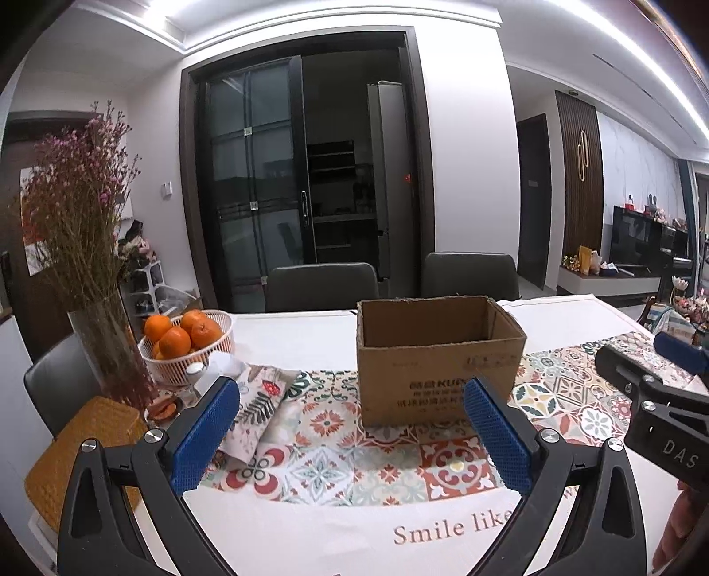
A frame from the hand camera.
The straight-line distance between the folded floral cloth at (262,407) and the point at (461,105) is 172 centimeters.
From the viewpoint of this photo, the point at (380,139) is 152 centimeters away.
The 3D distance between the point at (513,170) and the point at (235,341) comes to 172 centimeters.
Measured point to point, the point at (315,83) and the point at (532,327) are 324 centimeters apart.
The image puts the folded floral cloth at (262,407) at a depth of 38 centimeters.
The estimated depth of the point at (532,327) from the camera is 60 centimeters.
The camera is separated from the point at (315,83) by 237 centimeters.
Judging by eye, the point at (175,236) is 155 centimeters from the camera.
